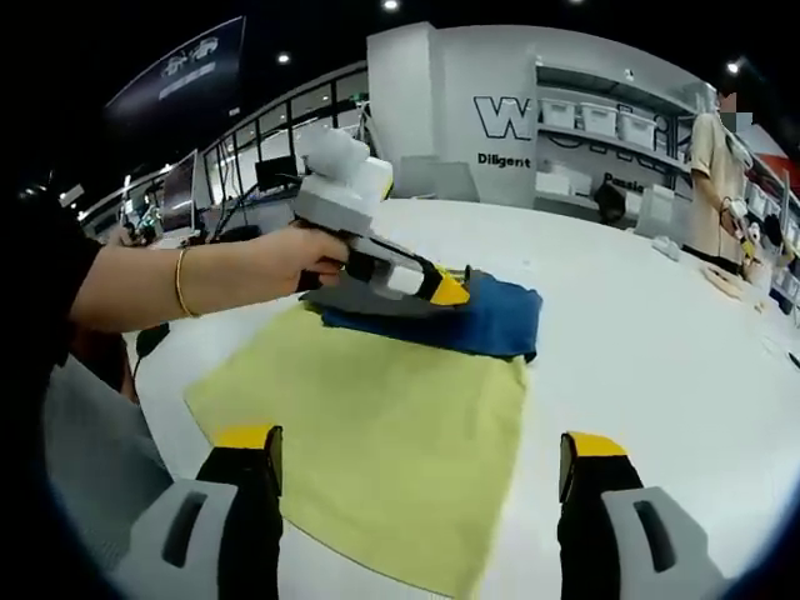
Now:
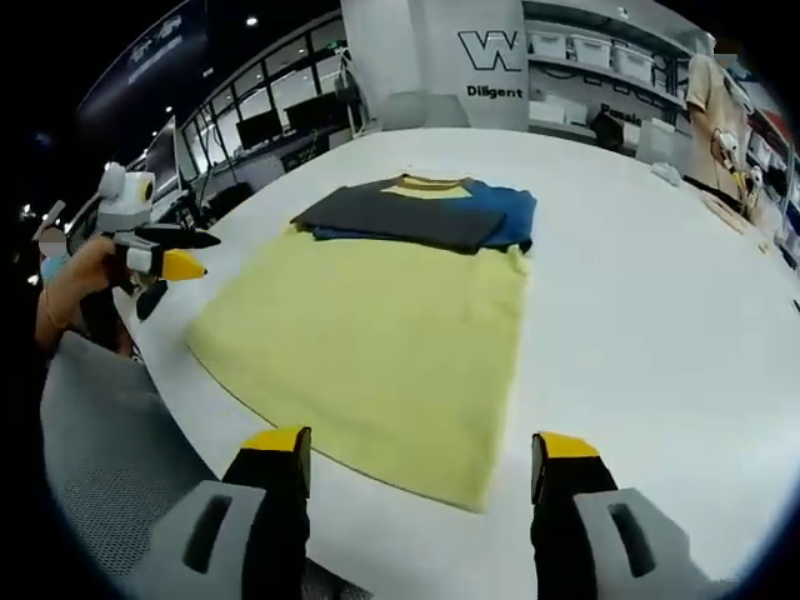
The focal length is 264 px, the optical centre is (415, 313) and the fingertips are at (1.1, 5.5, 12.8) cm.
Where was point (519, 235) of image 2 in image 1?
[525, 346]
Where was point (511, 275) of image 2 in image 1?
[514, 388]
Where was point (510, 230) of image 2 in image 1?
[516, 339]
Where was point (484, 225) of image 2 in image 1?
[491, 331]
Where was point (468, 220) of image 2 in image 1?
[475, 325]
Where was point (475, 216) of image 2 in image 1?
[483, 321]
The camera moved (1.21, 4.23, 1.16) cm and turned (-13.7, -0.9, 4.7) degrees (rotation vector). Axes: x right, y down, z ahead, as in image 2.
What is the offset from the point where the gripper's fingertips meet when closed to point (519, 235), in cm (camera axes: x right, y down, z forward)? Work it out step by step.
In image 1: (525, 346)
Lens distortion: too large to triangulate
Depth ≈ 25.7 cm
Right of the camera ≈ 11.1 cm
Down from the camera ≈ -8.3 cm
Offset = (right, down, depth) - fingertips = (11.1, -8.3, 25.7) - (1.1, 5.5, 12.8) = (10.0, -13.8, 12.9) cm
If I closed now, would that point be between the fingertips? no
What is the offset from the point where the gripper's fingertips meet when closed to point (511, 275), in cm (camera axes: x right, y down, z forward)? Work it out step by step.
In image 1: (514, 388)
Lens distortion: too large to triangulate
Depth ≈ 23.6 cm
Right of the camera ≈ 9.1 cm
Down from the camera ≈ -3.6 cm
Offset = (right, down, depth) - fingertips = (9.1, -3.6, 23.6) - (1.1, 5.5, 12.8) = (8.0, -9.1, 10.8) cm
If I closed now, would that point be between the fingertips? no
